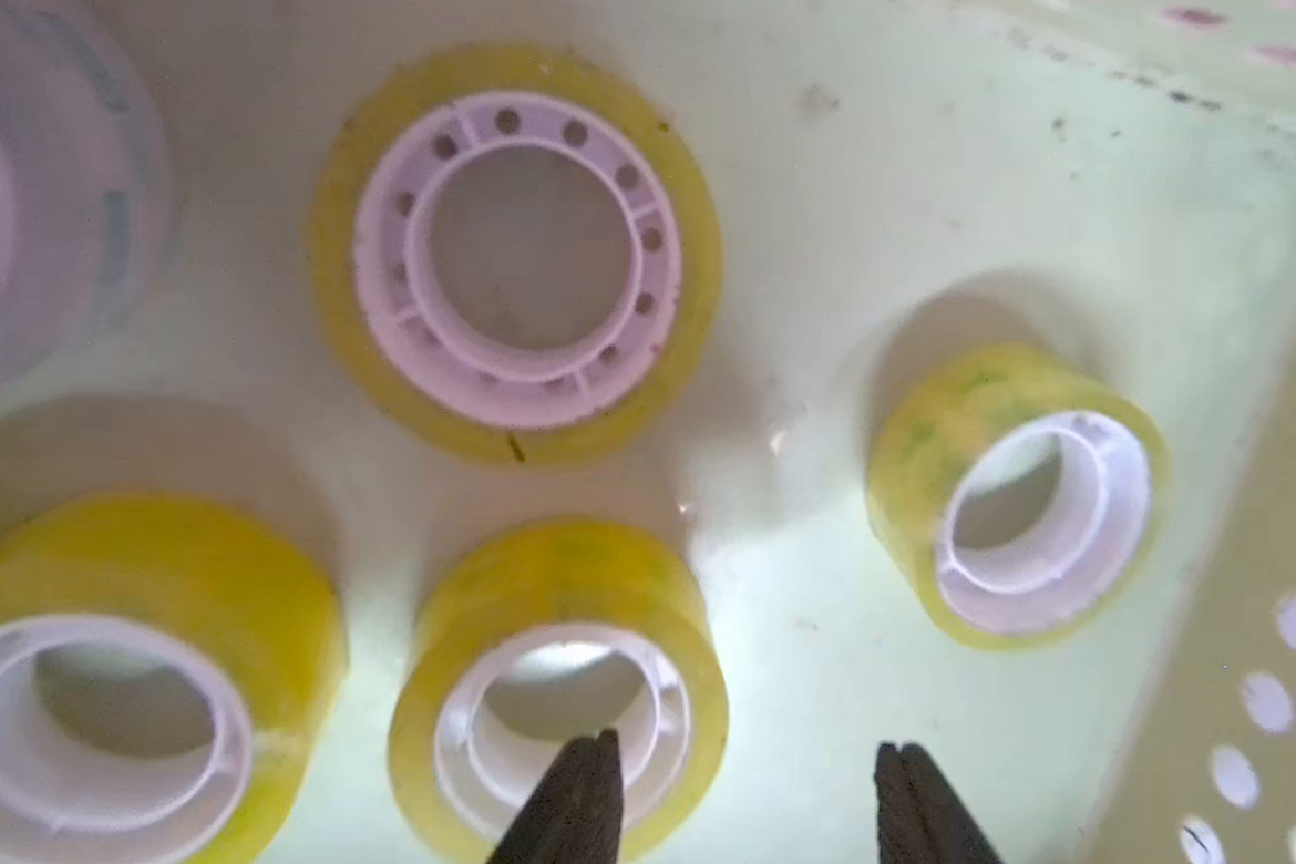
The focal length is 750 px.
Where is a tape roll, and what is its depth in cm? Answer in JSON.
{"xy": [1003, 408], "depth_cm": 10.9}
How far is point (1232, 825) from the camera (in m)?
0.129
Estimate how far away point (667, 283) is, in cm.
9.4
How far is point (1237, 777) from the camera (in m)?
0.128
